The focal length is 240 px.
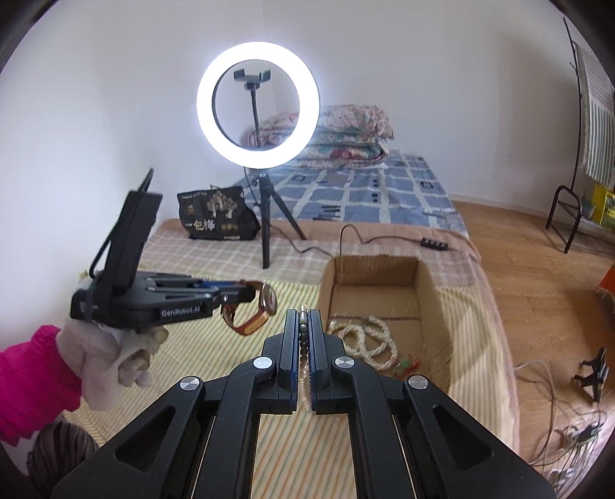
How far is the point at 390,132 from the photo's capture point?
0.952m

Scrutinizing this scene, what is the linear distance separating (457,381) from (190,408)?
13.17 inches

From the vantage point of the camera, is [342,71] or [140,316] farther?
[342,71]

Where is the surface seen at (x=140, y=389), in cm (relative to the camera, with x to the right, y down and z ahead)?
(-26.6, 22.1, 27.5)

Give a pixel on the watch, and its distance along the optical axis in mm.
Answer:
(265, 303), 212 mm

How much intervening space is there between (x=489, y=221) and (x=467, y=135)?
592 millimetres

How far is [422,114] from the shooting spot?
1190 millimetres

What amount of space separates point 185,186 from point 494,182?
1.905m

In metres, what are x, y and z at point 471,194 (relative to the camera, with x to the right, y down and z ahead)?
(1.226, -0.442, 1.353)

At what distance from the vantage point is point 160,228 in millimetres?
733

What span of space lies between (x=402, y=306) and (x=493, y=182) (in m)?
1.606

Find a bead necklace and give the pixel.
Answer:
[303,338]

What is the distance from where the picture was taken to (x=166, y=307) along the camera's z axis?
0.483 feet

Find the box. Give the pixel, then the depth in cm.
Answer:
(430, 291), 32.2 cm

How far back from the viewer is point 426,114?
1180mm

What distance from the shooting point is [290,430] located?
23.2cm

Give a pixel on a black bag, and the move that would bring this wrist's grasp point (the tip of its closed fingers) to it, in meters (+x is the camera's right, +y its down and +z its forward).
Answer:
[215,214], offset (-0.233, -0.145, 0.469)

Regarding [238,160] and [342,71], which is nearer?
[238,160]

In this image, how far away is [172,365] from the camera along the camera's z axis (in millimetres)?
316

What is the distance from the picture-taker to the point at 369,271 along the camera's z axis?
1.336ft

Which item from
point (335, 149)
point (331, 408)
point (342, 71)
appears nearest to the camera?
point (331, 408)

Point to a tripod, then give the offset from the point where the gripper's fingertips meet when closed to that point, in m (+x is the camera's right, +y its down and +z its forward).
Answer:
[265, 214], offset (-0.079, -0.123, 0.365)
